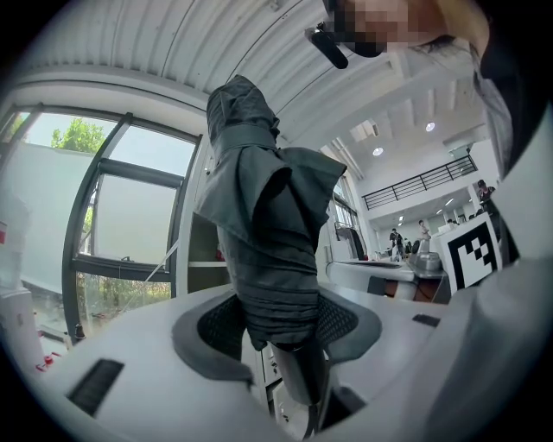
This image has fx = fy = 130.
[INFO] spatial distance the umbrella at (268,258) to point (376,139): 6135 mm
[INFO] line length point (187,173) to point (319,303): 1514 mm
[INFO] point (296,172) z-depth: 84 mm
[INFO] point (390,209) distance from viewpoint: 4058 mm
